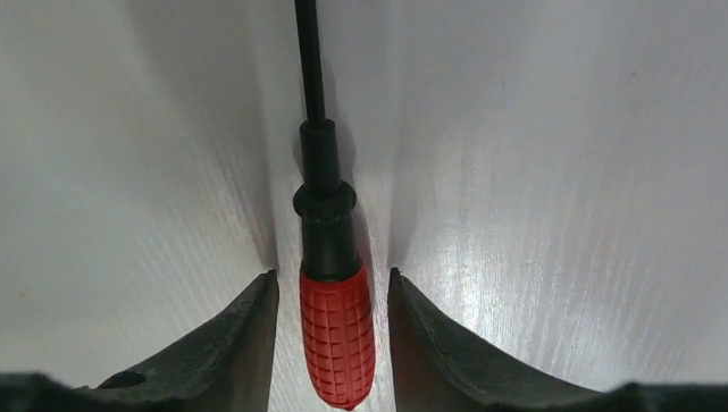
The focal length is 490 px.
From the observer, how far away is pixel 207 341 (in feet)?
0.294

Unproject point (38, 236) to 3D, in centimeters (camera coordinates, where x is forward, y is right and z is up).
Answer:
(14.1, -9.8, -0.9)

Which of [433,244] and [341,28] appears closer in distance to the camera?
[341,28]

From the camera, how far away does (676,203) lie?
0.143 m

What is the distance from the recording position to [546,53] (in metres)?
0.117

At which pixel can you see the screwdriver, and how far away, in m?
(337,295), 0.135 m

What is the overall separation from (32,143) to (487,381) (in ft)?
0.407

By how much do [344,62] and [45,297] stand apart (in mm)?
126

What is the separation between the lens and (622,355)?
0.184 m

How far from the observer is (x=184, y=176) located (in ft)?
0.430

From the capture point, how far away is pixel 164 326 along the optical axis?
166 mm

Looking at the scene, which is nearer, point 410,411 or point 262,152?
point 410,411

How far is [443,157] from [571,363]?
0.107 metres

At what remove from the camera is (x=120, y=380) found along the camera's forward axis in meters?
0.070

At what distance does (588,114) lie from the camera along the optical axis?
126 mm

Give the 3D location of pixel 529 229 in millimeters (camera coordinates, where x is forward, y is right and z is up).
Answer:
(147, 49, -7)

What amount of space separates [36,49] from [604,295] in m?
0.177

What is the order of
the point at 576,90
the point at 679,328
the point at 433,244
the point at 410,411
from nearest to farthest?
the point at 410,411, the point at 576,90, the point at 433,244, the point at 679,328
